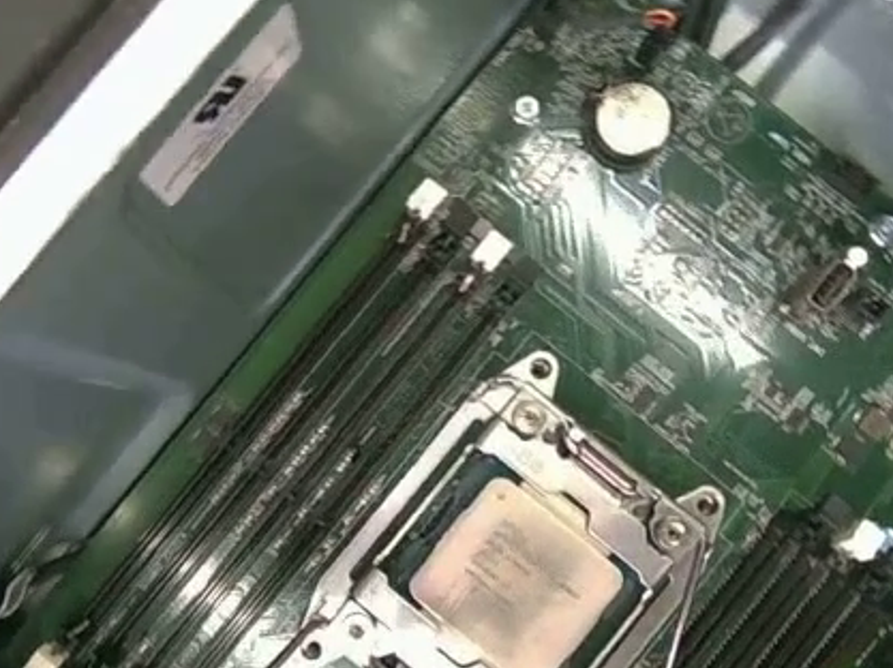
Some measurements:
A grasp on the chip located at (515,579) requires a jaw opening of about 4 cm.
